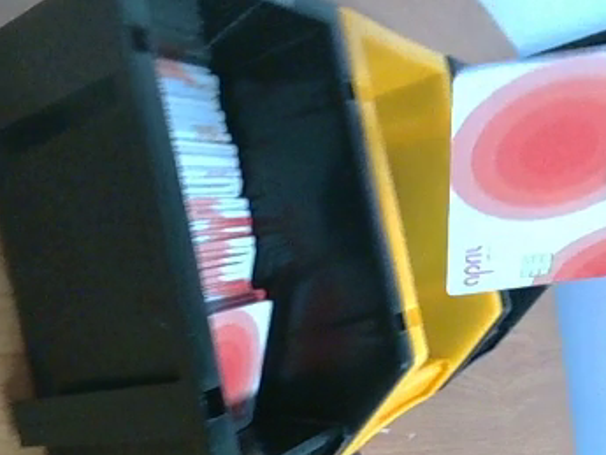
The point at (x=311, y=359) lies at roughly 0.273 metres from the camera.
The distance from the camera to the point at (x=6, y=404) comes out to 0.202 metres.
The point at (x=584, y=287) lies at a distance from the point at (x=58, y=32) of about 0.777 metres.
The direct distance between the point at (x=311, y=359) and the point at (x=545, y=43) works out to 0.733 metres.
